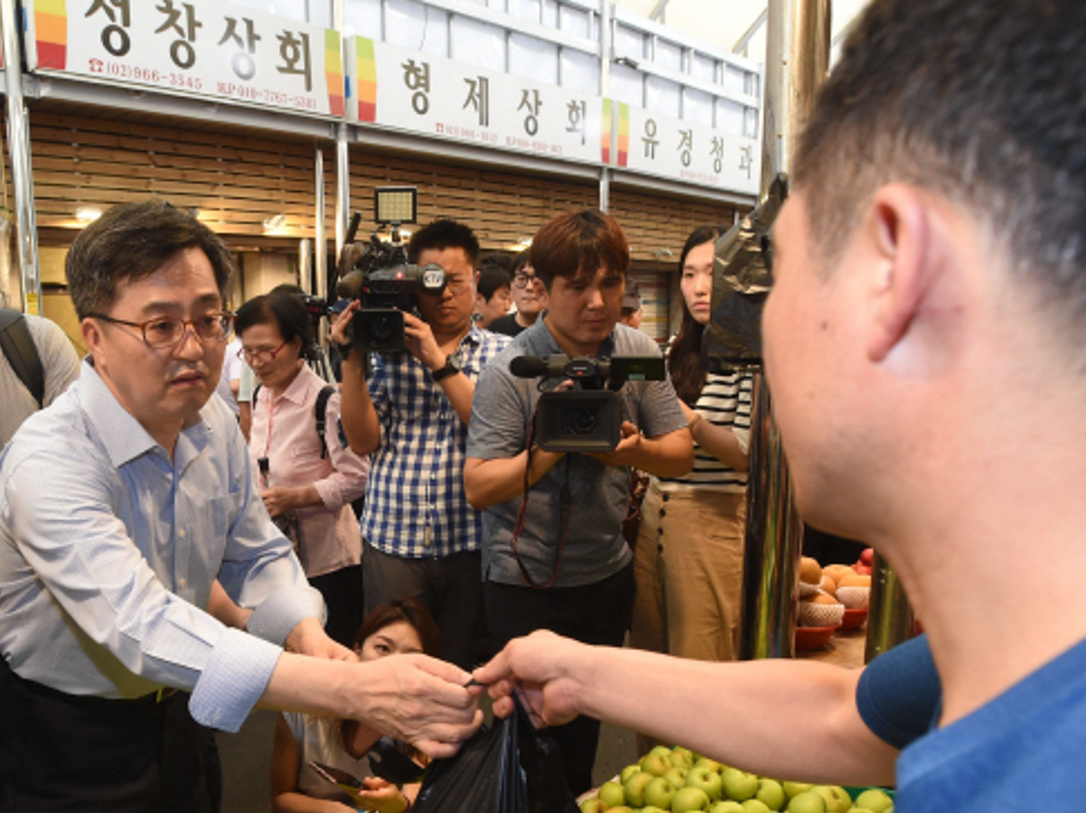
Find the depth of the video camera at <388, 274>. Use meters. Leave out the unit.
2.61
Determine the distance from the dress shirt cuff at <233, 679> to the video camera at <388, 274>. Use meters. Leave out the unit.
1.38
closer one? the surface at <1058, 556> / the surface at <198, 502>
surface at <1058, 556>
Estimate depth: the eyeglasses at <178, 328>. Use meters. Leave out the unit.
1.56
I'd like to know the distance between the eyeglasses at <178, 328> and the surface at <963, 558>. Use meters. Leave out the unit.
1.08
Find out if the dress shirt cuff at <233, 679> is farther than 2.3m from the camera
no
